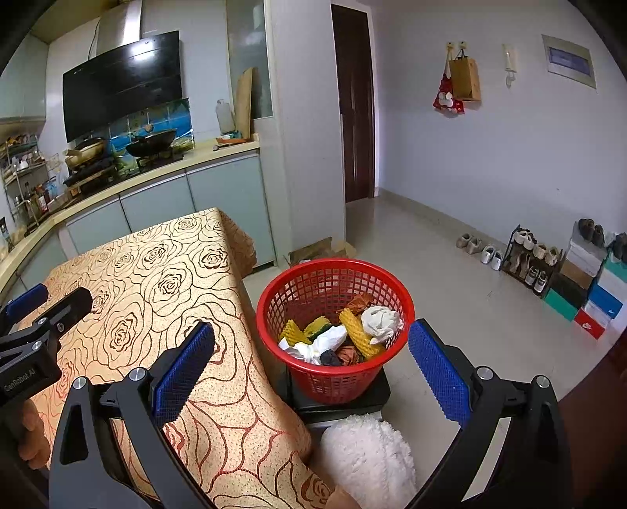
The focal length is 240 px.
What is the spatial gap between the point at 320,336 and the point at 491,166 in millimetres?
1772

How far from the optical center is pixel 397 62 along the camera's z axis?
1501mm

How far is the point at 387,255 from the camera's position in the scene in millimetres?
1534

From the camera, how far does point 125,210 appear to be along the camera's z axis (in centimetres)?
88.6

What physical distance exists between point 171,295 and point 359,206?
210.5cm

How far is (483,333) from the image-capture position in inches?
36.40

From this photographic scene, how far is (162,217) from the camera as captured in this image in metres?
1.010

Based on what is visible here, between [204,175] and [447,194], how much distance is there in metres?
1.799

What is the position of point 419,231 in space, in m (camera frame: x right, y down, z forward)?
(0.851, -0.199, 1.762)

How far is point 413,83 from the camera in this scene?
4.940 ft

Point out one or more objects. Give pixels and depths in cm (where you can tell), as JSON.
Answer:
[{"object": "rose-patterned tablecloth", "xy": [157, 282], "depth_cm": 36.2}, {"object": "red mesh basket", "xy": [335, 309]}]

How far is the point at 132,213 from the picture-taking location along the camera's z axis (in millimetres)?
913

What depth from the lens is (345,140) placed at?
1.999m

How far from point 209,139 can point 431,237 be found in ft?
5.818

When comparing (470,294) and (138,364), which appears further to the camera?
(470,294)

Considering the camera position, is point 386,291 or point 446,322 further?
point 446,322

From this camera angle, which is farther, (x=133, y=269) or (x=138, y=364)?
(x=133, y=269)

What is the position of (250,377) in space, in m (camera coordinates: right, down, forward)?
(-0.062, 0.123, 0.219)
